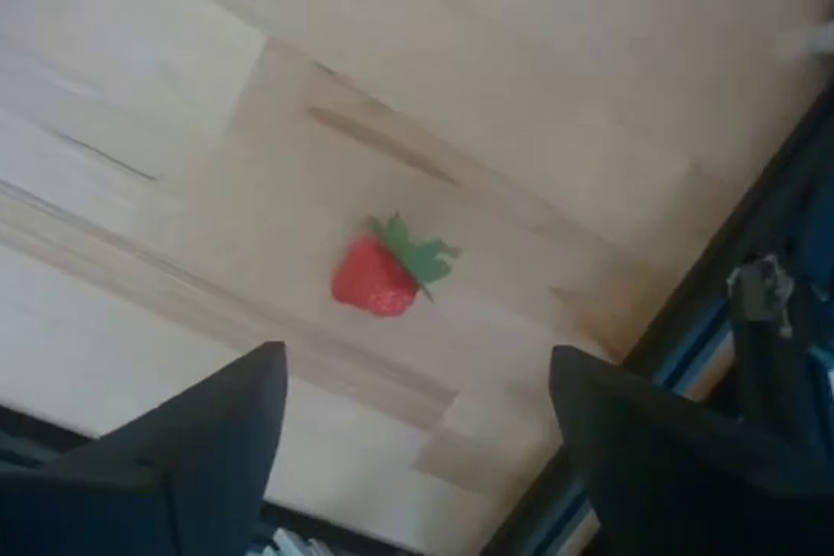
The black frame rail near 766,326 sits on which side of the fingers, left or right?
Right
Which way, and how far, should the hand shift sideways to be centered on the strawberry near 388,275? In cm, please.
Left by 0.9cm
